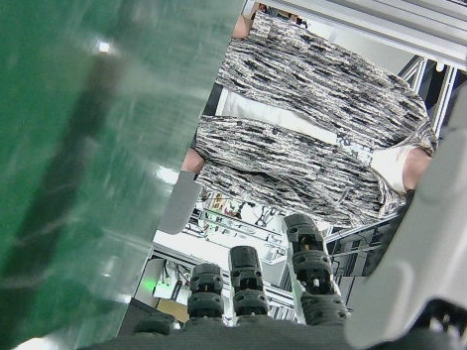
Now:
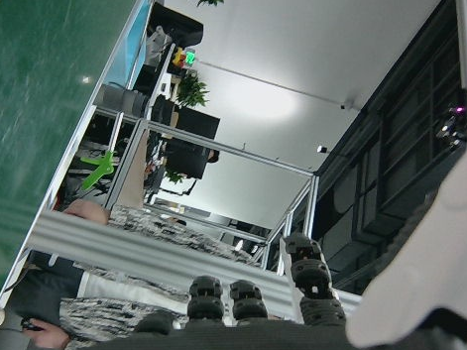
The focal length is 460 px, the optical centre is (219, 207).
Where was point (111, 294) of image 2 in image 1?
[253, 113]
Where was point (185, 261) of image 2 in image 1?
[433, 7]
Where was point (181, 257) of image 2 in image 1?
[428, 1]
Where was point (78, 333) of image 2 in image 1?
[216, 155]
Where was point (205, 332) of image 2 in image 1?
on the gripper
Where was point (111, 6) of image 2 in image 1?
out of view
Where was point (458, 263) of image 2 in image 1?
moved
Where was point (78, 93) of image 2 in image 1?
out of view
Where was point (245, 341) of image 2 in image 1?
on the gripper
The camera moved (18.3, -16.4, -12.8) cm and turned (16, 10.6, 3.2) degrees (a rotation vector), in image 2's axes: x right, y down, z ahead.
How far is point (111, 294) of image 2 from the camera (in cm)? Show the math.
Match in image 1: (253, 113)
Lens distortion: small
With the camera's turn undone = (253, 113) rotated by (-16, -10.6, -3.2) degrees = (166, 244)
Parallax in x = 166 - 111 = 55 px
Pixels from centre = 166 - 219 = -53 px
Depth = (focal length × move right - pixels from centre × move ahead) / parallax = (460 × 18.3 - (-53) × (-12.8)) / 55 = (8418 - 678.4) / 55 = 7739.6 / 55 = 140.7 cm
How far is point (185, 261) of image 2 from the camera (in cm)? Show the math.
Match in image 1: (433, 7)
Lens distortion: small
With the camera's turn undone = (433, 7) rotated by (-16, -10.6, -3.2) degrees = (318, 146)
Parallax in x = 318 - 185 = 133 px
Pixels from centre = 318 - 219 = 99 px
Depth = (focal length × move right - pixels from centre × move ahead) / parallax = (460 × 18.3 - 99 × (-12.8)) / 133 = (8418 - (-1267.2)) / 133 = 9685.2 / 133 = 72.8 cm
